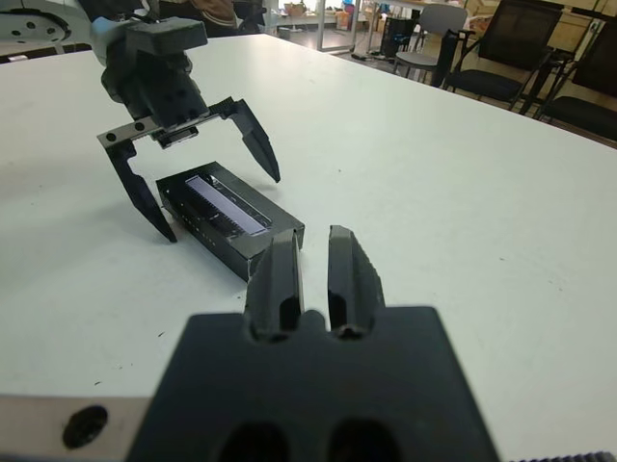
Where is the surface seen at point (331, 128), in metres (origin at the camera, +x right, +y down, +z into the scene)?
(0.018, -0.168, 0.405)

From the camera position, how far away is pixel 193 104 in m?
0.217

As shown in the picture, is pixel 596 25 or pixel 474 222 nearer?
pixel 474 222

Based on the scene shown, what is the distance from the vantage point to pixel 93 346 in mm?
163

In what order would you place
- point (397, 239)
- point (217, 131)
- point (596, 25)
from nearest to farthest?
point (397, 239), point (217, 131), point (596, 25)

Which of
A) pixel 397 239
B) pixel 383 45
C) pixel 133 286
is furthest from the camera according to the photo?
pixel 383 45

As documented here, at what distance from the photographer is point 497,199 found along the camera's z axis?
306 millimetres

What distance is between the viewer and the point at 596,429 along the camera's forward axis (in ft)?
0.494

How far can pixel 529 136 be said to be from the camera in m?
0.441

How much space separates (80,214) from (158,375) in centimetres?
17.5

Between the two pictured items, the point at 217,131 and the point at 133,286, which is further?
the point at 217,131

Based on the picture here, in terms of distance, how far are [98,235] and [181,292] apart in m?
0.096

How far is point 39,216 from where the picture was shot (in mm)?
235

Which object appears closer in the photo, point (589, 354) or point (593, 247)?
point (589, 354)

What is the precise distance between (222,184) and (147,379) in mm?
148

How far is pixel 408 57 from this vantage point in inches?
90.76

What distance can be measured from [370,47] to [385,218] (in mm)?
4324

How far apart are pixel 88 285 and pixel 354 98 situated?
475 millimetres

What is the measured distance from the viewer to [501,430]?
0.488 feet

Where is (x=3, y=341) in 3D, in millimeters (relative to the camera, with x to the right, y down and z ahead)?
(-183, 55, 159)

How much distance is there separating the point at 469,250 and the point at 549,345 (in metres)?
0.088

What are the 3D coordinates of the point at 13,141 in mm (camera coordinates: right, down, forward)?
(-358, -125, 322)

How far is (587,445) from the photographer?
5.71 inches
